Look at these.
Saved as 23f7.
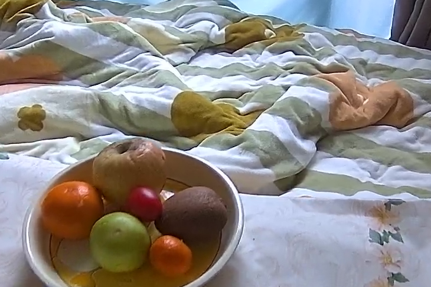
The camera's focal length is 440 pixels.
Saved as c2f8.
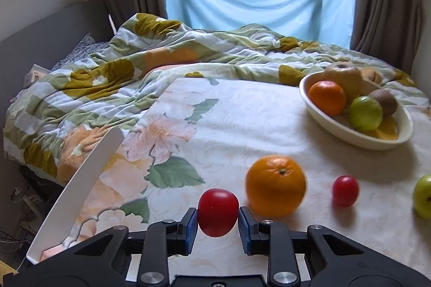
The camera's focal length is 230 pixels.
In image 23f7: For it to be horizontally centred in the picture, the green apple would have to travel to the right.
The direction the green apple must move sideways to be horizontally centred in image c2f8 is left.
